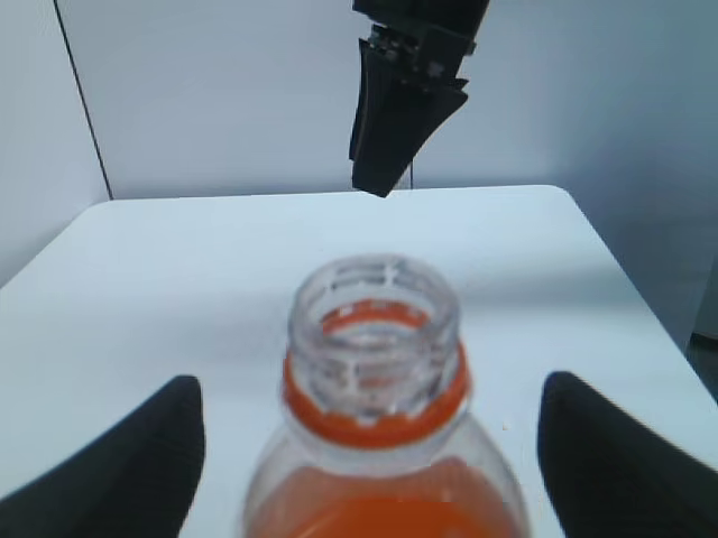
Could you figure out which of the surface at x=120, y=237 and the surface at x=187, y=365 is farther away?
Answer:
the surface at x=120, y=237
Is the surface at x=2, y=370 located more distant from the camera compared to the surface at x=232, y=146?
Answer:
no
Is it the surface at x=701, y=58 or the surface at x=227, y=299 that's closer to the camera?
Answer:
the surface at x=227, y=299
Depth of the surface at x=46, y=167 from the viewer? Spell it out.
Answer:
six hundred thirty-one millimetres
